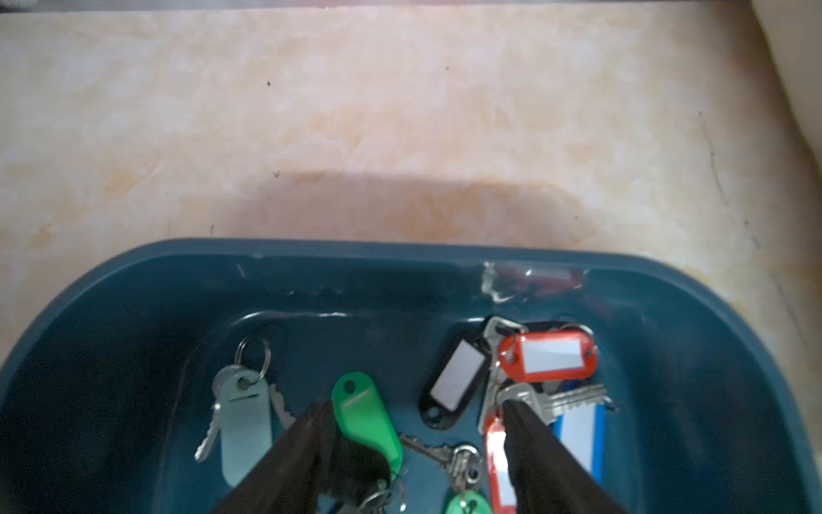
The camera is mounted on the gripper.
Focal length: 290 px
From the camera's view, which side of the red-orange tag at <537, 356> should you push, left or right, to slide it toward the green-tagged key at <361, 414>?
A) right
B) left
A) right
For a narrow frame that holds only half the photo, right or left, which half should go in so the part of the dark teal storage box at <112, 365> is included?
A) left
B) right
A) left
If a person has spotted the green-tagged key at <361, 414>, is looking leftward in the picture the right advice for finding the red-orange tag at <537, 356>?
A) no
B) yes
A) no
